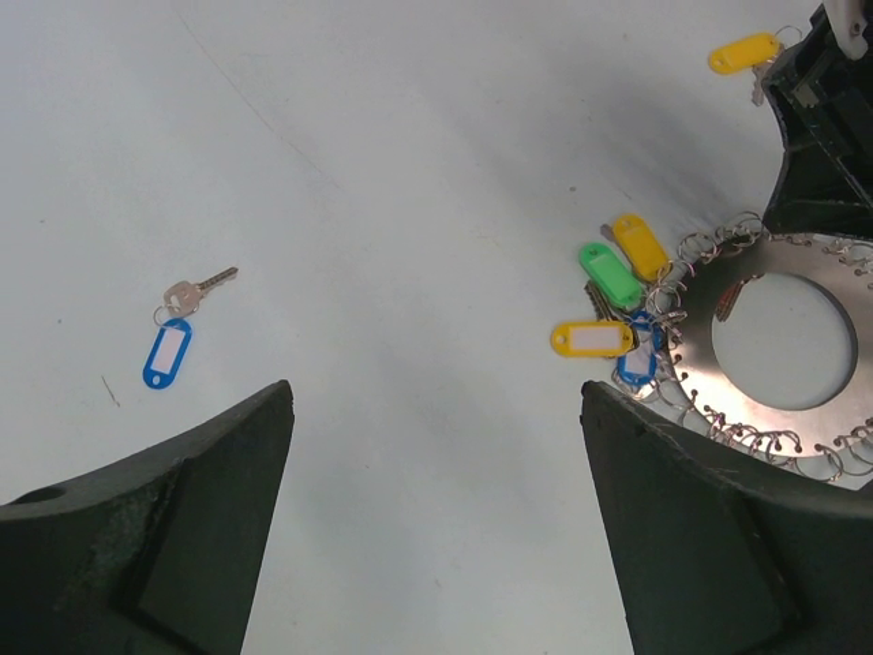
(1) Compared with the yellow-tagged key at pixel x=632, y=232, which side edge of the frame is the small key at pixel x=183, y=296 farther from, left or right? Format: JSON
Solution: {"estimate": "right"}
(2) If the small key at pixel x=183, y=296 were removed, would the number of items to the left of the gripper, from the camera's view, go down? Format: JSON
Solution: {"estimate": "yes"}
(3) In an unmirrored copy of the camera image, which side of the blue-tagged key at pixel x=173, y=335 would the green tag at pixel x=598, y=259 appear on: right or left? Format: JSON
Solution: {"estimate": "right"}
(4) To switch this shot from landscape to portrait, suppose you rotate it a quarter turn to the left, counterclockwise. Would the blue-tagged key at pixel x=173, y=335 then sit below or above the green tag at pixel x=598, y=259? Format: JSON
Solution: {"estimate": "below"}
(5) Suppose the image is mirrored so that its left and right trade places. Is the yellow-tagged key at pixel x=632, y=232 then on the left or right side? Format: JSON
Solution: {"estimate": "left"}
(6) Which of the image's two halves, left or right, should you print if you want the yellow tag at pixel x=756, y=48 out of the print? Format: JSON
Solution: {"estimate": "left"}
